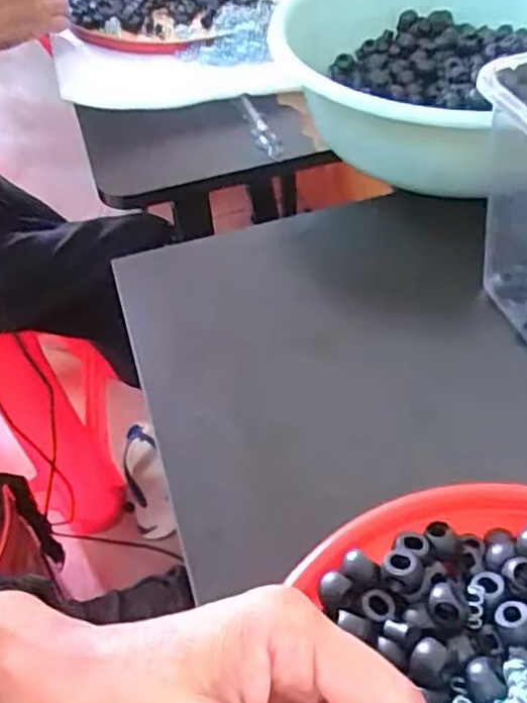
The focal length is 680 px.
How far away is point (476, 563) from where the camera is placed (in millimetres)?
309

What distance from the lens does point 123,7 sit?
0.704 meters

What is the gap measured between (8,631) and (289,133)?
45.6 centimetres

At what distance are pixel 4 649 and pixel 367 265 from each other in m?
0.352

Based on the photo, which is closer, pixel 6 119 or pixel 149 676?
pixel 149 676

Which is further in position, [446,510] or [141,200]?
[141,200]

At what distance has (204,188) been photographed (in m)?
0.558

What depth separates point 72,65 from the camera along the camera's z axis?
2.189 ft

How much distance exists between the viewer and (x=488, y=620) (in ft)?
0.937

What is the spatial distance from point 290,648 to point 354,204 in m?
0.378

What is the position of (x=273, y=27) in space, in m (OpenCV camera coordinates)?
(0.007, -0.242, 0.496)

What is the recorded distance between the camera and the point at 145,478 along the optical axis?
116.6cm

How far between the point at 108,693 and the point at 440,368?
1.083ft

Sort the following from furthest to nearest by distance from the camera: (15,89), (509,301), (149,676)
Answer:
1. (15,89)
2. (509,301)
3. (149,676)

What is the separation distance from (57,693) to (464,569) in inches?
7.18

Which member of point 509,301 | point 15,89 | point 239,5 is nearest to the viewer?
point 509,301

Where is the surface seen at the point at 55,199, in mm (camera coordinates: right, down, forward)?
(-325, -238, 1045)

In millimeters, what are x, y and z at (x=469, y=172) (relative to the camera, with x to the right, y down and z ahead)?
(140, -122, 455)

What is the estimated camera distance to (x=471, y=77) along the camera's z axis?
1.731 feet

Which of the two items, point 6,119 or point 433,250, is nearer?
point 433,250

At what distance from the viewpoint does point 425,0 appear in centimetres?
61.7

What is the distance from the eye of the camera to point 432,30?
1.911 ft

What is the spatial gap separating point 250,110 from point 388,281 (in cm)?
21.8
